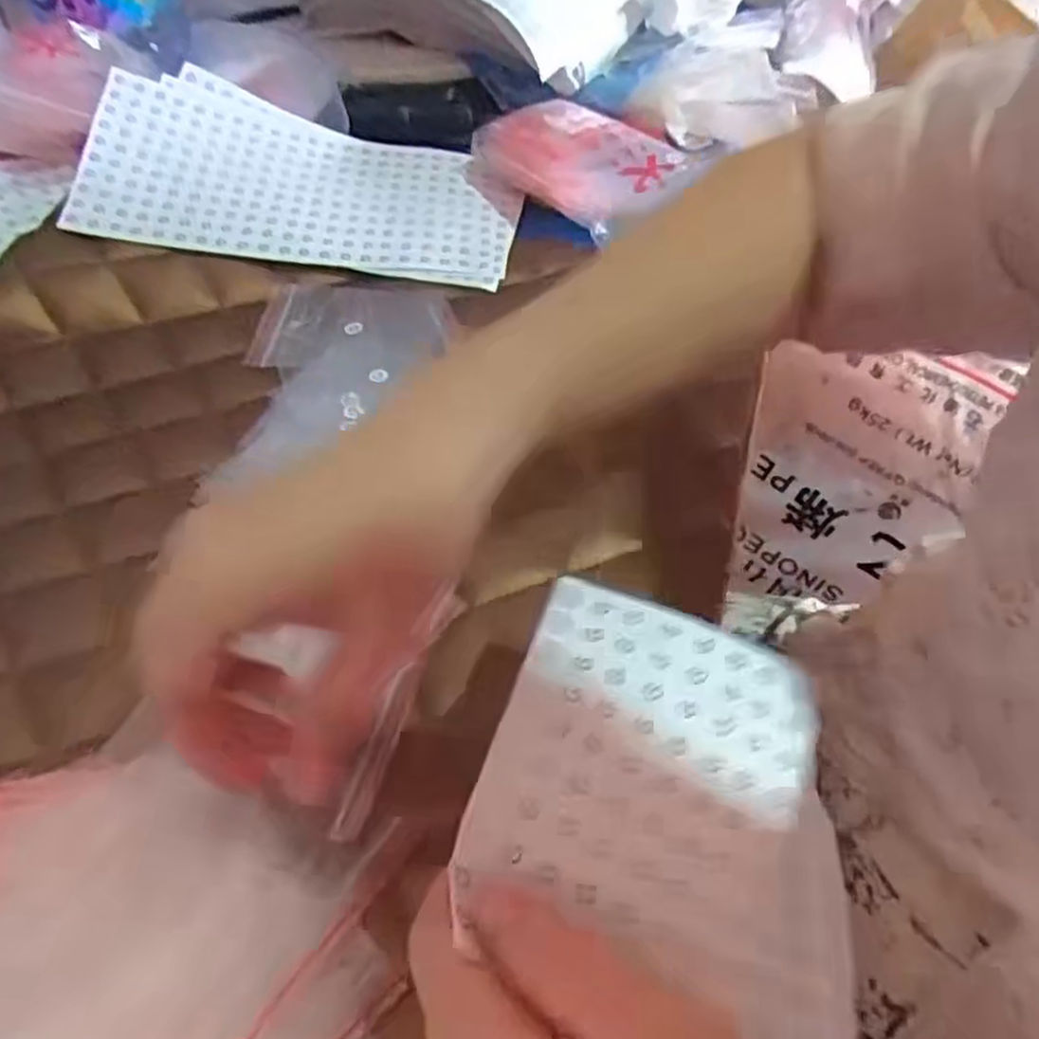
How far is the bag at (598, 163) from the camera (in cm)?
46.4
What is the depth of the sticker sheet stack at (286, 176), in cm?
45.8
